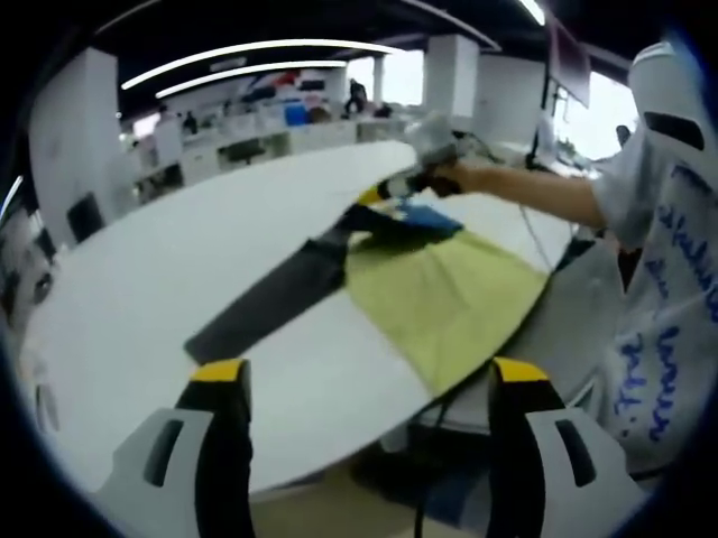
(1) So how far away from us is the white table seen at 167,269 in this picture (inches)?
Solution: It's about 16.4in away.
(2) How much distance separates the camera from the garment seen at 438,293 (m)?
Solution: It's 0.391m away.
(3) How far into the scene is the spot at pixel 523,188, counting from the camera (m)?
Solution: 0.290m or so.
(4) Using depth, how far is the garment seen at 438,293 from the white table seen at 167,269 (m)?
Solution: Close to 0.592m.
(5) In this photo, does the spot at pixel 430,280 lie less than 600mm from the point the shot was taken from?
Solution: Yes
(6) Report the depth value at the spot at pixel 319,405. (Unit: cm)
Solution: That's 24.6cm.
